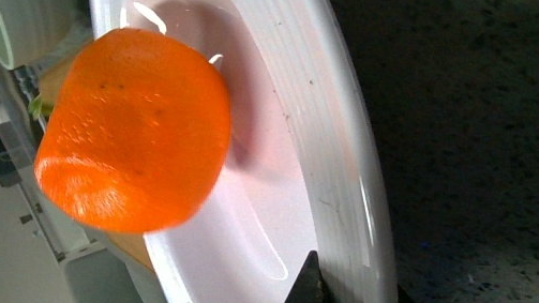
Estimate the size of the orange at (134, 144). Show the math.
Physical span ≈ 6.4 cm
Opposite edges: (102, 228), (175, 41)
Span in the image = sqrt((175 - 102)^2 + (228 - 41)^2) = 201 px
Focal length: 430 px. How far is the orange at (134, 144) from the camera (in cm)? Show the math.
Distance from the camera = focal length * physical span / span in the image = 430 * 6.4 / 201 = 13.7 cm
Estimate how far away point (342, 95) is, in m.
0.06
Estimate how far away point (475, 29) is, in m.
0.09
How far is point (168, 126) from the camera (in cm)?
12.9
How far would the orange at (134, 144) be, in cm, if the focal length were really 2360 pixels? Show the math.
Distance from the camera = focal length * physical span / span in the image = 2360 * 6.4 / 201 = 75.1 cm
